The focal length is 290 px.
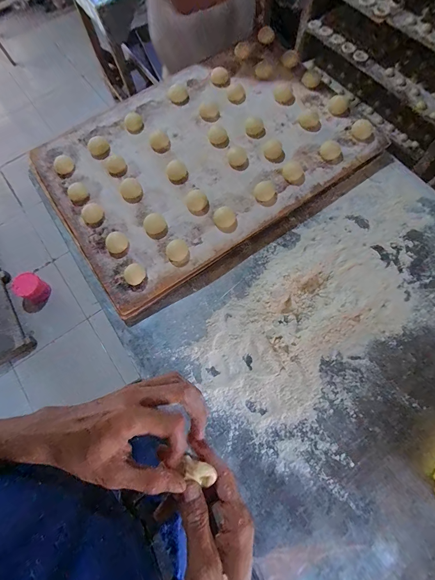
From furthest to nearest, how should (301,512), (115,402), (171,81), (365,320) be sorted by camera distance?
(171,81) > (365,320) > (301,512) > (115,402)

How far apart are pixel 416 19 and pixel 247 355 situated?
5.138 ft

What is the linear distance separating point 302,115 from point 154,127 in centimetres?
30.2

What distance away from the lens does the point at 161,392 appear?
0.263m

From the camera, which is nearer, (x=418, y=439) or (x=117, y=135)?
(x=418, y=439)

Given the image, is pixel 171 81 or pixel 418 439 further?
pixel 171 81

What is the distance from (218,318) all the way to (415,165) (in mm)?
1545

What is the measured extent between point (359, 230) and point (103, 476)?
532 millimetres

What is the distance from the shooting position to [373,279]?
19.82 inches

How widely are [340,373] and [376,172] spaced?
403mm

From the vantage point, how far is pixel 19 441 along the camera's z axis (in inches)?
10.22

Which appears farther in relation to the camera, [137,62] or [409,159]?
[137,62]

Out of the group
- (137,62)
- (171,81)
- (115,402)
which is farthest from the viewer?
(137,62)

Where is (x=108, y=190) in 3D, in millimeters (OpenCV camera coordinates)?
(-206, -187, 556)

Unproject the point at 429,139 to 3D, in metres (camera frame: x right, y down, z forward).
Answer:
(0.998, -0.709, 1.384)

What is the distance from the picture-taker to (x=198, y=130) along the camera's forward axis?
0.598 metres

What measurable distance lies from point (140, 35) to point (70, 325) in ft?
4.877

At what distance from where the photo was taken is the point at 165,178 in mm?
564

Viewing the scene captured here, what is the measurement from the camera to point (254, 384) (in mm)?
456

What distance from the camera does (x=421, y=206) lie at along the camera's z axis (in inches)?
21.52

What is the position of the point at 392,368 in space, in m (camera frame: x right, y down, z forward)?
(0.270, 0.121, 0.454)

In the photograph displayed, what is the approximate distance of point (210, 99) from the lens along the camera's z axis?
625 millimetres

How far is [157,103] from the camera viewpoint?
631mm
